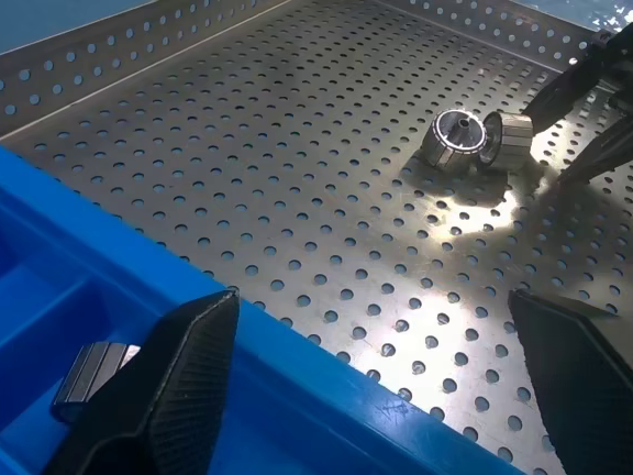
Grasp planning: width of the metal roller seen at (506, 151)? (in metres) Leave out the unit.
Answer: 0.027
